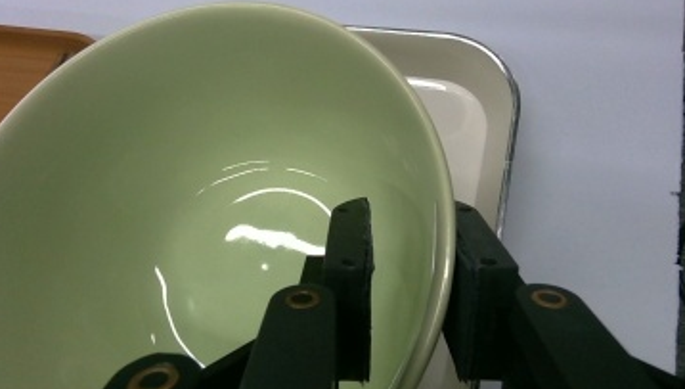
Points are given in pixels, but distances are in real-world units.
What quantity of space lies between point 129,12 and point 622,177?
0.234 metres

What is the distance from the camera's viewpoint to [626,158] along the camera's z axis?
0.138 m

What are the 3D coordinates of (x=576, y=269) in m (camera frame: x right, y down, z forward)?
(0.076, 0.024, 0.129)

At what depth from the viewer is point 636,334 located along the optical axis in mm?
119

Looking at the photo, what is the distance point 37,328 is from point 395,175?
10.4cm

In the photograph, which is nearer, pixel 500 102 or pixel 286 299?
pixel 286 299

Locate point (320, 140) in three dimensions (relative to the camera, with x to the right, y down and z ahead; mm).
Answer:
(-6, -16, 129)

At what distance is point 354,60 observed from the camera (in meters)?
0.098

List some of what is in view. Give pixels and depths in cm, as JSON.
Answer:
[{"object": "small white tray", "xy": [494, 100], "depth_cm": 14.5}, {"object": "pale green bowl", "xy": [198, 215], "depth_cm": 14.7}]

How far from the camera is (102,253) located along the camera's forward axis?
0.134 m

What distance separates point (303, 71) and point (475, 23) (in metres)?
0.094

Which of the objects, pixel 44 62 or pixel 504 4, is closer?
pixel 504 4

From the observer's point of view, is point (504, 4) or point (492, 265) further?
point (504, 4)

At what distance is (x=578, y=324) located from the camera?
0.059 meters

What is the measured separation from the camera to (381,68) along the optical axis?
0.092 meters

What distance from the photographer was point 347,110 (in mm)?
112

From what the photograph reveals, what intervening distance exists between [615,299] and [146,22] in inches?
6.18

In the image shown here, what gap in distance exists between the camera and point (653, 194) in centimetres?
13.2
